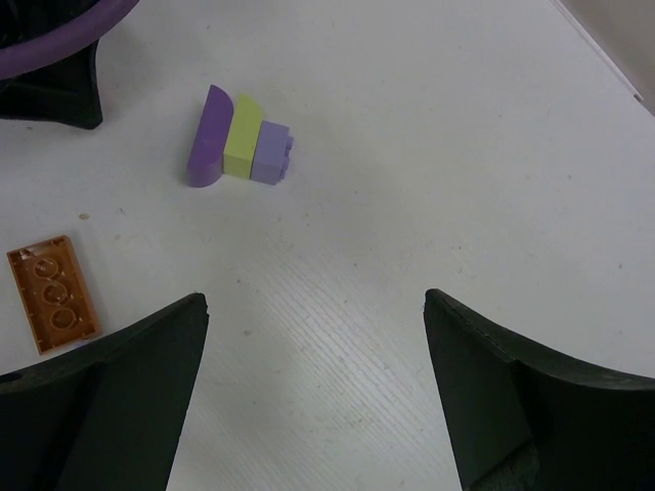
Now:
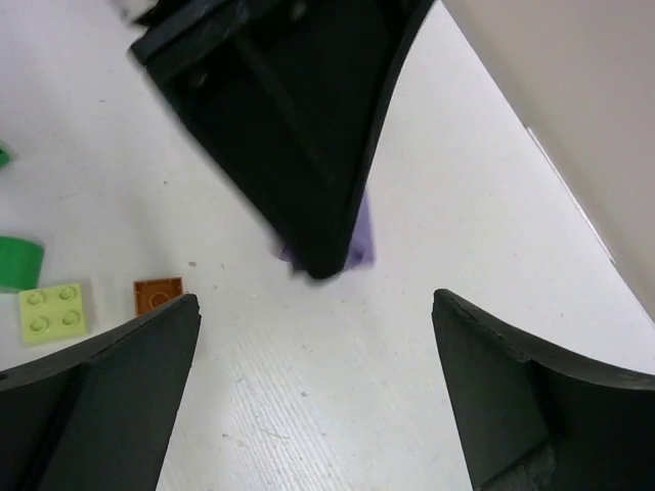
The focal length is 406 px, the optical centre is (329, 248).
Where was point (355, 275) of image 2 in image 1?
[293, 184]
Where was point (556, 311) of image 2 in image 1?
[561, 173]
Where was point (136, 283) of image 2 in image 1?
[10, 254]
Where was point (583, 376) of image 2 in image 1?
on the gripper
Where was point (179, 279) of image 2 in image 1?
[63, 237]
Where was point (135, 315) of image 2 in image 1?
[27, 289]
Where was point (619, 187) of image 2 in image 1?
out of view
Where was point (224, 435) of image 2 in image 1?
hidden
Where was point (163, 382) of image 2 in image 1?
on the gripper
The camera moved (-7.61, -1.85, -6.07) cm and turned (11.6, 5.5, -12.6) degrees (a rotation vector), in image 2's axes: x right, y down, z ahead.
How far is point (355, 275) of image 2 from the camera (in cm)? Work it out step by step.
Same point in image 1: (293, 184)
Lens distortion: small
With the camera's turn undone = (293, 184) rotated by (-11.6, -5.5, 12.6) degrees = (260, 255)
Shift in x = 260 − 355 = -95 px
Pixels from centre = 260 − 329 = -69 px
Depth = (focal length × move right − pixels from centre × move ahead) / shift = (406 × (-7.61) − (-69) × (-6.07)) / (-95) = (-3089.66 − 418.83) / (-95) = -3508.49 / (-95) = 36.9 cm
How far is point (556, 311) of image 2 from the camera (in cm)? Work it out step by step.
Same point in image 1: (561, 173)
Lens distortion: small
With the camera's turn undone = (561, 173) rotated by (-11.6, -5.5, 12.6) degrees = (512, 302)
Shift in x = 512 − 556 = -44 px
Pixels from centre = 512 − 329 = 183 px
Depth = (focal length × move right − pixels from centre × move ahead) / shift = (406 × (-7.61) − 183 × (-6.07)) / (-44) = (-3089.66 − (-1110.81)) / (-44) = -1978.85 / (-44) = 45.0 cm
